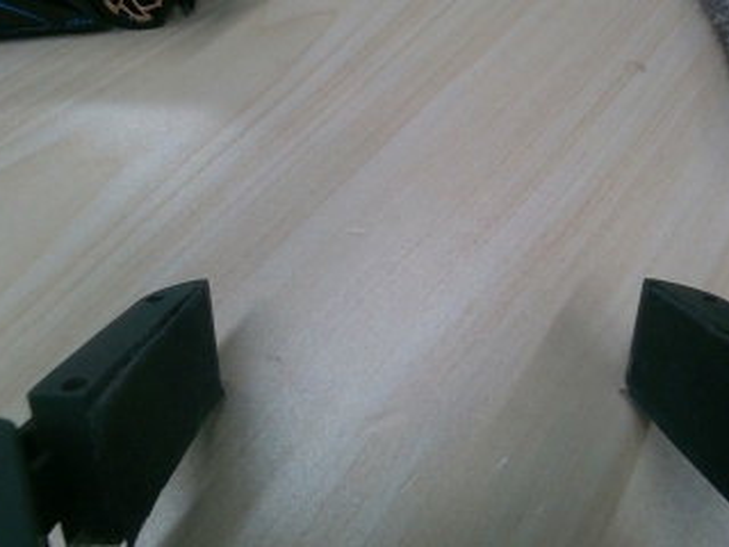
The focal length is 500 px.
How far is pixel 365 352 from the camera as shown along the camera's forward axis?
4.12 inches

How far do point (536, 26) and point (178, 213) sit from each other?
0.123m

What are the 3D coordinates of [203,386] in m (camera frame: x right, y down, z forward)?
(-0.027, 0.019, 0.085)

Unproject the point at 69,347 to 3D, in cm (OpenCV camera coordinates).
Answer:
(-6.3, 1.6, 10.6)

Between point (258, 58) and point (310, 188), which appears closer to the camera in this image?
point (310, 188)

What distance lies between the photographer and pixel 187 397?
0.079 metres

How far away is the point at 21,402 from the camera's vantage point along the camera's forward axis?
10.1cm

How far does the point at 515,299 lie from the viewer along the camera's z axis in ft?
0.361

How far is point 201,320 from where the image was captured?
8.4cm

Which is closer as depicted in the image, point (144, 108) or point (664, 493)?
point (664, 493)

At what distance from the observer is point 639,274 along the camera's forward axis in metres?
0.112

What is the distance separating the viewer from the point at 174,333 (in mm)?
75

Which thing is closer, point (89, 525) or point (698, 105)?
point (89, 525)

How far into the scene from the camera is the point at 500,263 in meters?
0.114

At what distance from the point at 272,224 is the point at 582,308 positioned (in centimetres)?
7.4

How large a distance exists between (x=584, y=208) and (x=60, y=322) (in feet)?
0.409

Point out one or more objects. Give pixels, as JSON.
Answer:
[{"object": "car", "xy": [17, 12]}]
